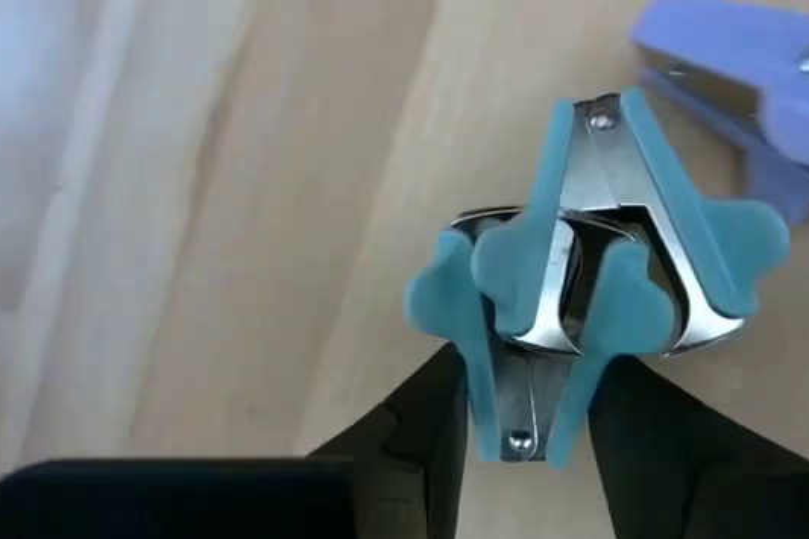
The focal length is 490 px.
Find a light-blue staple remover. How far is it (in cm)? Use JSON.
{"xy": [598, 274], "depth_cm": 8.5}
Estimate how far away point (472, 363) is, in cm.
9.0
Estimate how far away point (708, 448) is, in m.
0.062
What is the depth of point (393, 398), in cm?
7.6
